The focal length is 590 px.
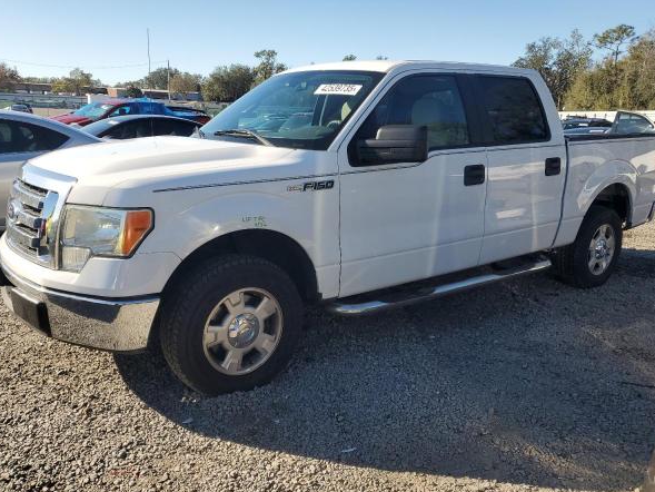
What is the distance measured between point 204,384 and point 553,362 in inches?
96.2

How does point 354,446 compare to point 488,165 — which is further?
point 488,165

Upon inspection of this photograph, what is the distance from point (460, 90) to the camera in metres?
4.49

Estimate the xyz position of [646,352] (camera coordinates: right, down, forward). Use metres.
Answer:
(2.40, 0.80, 4.43)

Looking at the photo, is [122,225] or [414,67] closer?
[122,225]

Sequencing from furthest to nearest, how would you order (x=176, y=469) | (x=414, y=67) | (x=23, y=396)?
1. (x=414, y=67)
2. (x=23, y=396)
3. (x=176, y=469)

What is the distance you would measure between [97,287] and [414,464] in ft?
6.05

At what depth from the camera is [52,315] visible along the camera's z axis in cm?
311

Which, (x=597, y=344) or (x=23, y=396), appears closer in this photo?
(x=23, y=396)

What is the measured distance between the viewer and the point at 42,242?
3.22 meters

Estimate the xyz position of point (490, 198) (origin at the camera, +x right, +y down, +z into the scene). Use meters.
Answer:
(1.25, -0.36, 4.53)

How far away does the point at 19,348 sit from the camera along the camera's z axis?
4.05 meters

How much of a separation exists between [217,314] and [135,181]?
2.89ft

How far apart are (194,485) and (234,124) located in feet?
8.56

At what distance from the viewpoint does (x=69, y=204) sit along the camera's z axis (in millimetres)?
3084

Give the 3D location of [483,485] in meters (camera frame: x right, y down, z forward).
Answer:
(0.75, 1.15, 2.83)

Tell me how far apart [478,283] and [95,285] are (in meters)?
2.82

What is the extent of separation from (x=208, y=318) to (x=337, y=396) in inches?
37.3

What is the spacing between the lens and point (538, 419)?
3.42 metres

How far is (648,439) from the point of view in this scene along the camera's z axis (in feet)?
10.7

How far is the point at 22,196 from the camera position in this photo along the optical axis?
11.7 feet

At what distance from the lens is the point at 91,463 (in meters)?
2.88

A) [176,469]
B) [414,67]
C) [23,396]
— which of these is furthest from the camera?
[414,67]
